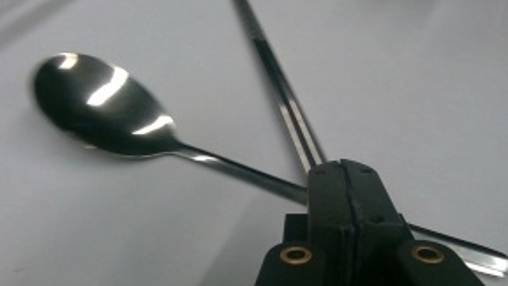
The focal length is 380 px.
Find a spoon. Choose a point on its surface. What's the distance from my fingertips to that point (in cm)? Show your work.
Where the fingertips would meet: at (336, 193), depth ≈ 11.4 cm
Spoon: at (94, 101), depth ≈ 13.4 cm
Ahead = object depth - fingertip depth = 13.4 - 11.4 = 2.0 cm
Right of the fingertips ≈ -8.3 cm
Down from the fingertips ≈ -3.1 cm
Straight-line distance = √(ahead² + right² + down²) = √(2.0² + (-8.3)² + (-3.1)²) = 9.1 cm
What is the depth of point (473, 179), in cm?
16.5
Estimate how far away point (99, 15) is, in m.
0.180
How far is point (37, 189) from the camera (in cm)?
13.2
